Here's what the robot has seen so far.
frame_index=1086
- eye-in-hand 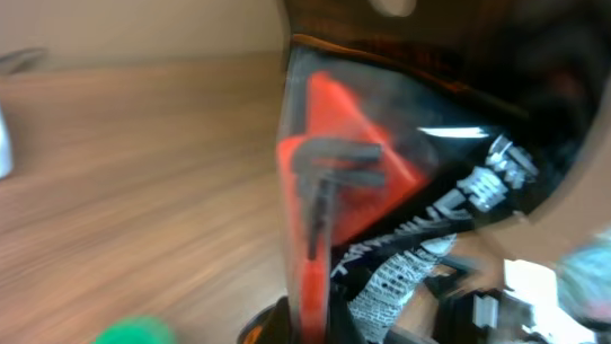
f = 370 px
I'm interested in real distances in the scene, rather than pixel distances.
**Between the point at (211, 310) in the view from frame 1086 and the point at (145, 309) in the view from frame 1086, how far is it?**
~7.3 cm

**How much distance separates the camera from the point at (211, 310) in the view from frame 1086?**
Looks like 43.3 cm.

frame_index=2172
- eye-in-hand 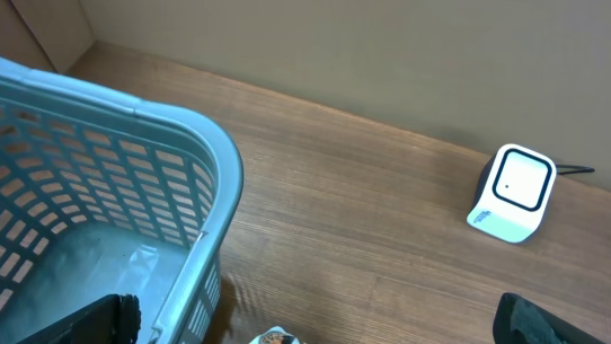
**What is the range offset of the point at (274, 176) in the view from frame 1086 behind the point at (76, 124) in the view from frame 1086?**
That's about 12.6 cm.

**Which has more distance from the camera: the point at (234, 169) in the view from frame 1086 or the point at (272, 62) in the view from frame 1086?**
The farther one is the point at (272, 62) in the view from frame 1086.

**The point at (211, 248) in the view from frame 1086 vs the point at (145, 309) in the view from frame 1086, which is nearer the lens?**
That would be the point at (145, 309) in the view from frame 1086.

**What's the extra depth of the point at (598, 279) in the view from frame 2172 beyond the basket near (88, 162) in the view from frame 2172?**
Around 16.0 cm, I think.

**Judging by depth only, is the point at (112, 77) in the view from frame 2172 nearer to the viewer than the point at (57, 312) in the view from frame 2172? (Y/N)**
N

